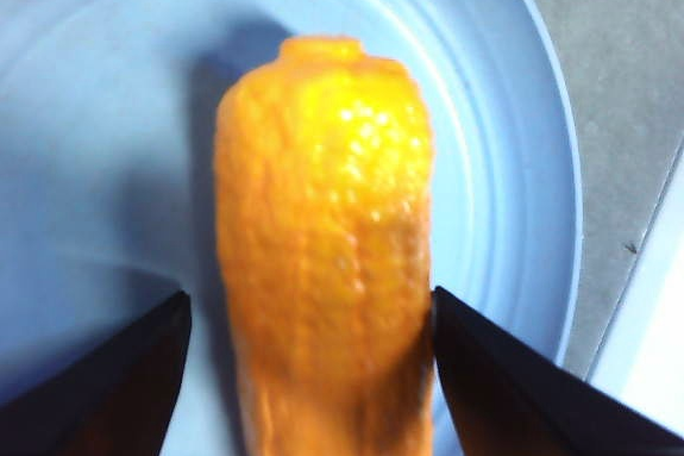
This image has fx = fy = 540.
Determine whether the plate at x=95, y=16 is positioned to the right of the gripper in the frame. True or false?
False.
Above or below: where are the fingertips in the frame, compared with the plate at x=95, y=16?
Below.
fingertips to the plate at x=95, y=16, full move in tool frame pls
48 mm to the left; 62 mm up; 17 mm forward.
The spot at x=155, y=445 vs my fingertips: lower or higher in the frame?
Lower.
